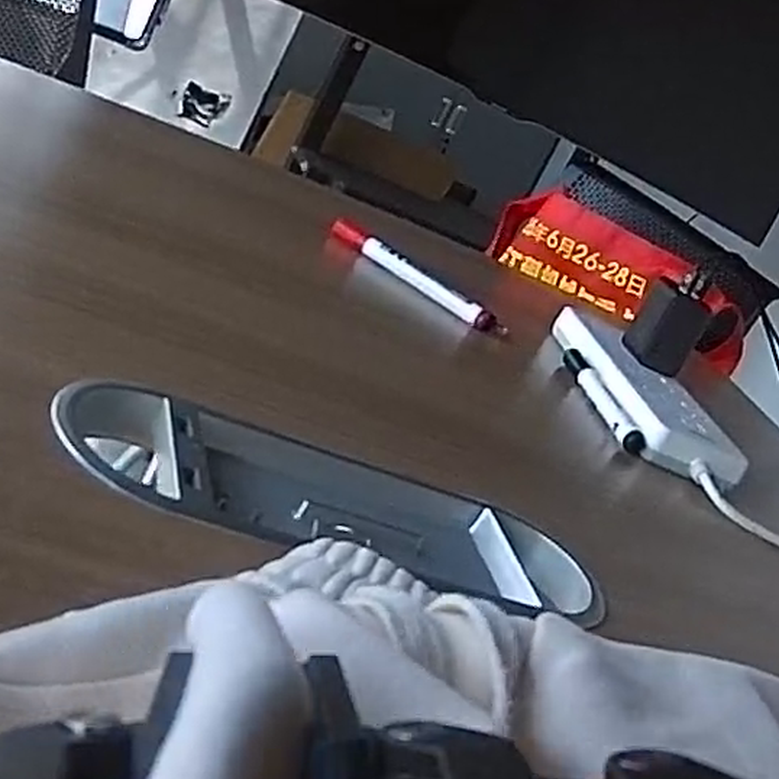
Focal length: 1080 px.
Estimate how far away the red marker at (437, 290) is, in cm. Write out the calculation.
Actual span ≈ 16.1 cm
Edge pixels: (333, 224), (496, 328)
Span in the image = √((496 − 333)² + (328 − 224)²) = 193 px
Depth = focal length × actual span ÷ span in the image = 1080 × 16.1 ÷ 193 = 90.1 cm
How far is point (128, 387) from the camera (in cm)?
47.7
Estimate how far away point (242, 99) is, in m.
2.156
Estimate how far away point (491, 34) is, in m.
1.890
